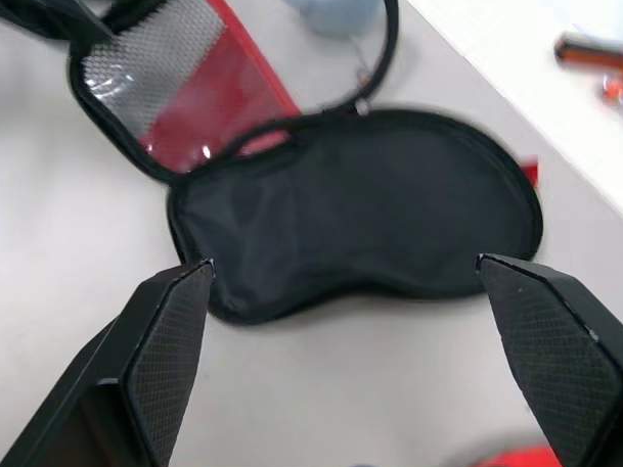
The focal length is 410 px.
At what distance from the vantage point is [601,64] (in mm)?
356

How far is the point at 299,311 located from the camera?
247mm

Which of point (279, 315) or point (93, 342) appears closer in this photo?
point (93, 342)

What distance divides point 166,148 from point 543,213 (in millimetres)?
282

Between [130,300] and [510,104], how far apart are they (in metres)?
0.395

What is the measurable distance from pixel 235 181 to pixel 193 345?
20.0 centimetres

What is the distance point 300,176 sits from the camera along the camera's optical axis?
11.35 inches

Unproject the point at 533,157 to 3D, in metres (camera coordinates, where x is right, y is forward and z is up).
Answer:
(0.185, 0.338, 0.063)

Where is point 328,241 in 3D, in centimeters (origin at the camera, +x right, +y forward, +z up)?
(1.2, 27.3, -0.6)

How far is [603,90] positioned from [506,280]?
34.5cm

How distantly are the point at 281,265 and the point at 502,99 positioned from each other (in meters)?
0.276

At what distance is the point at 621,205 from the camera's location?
0.309 metres

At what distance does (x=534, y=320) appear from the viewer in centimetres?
8.1

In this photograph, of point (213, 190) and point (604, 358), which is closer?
point (604, 358)

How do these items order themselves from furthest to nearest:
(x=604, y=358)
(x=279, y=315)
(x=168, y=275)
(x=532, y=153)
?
1. (x=532, y=153)
2. (x=279, y=315)
3. (x=168, y=275)
4. (x=604, y=358)

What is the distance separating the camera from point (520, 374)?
86mm

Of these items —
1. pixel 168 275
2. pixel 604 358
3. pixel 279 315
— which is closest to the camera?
pixel 604 358

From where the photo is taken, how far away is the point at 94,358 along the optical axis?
0.062m

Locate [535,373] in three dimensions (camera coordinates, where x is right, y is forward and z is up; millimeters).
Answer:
(45, 80, -28)

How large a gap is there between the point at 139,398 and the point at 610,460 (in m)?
0.074

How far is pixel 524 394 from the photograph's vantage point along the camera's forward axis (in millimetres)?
85

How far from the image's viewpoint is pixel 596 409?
0.064 metres

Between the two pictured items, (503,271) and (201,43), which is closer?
(503,271)
